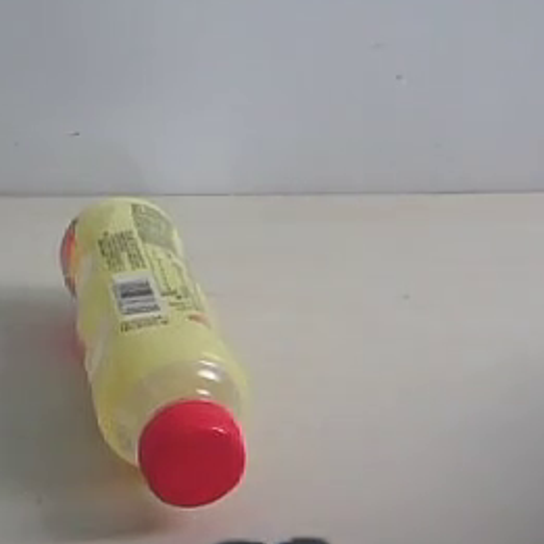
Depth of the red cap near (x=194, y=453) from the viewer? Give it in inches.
14.7 inches
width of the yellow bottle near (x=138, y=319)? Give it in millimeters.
58 millimeters
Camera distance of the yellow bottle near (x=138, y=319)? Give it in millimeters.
422 millimeters
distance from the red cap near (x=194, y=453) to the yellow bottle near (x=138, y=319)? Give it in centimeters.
7.4 centimeters
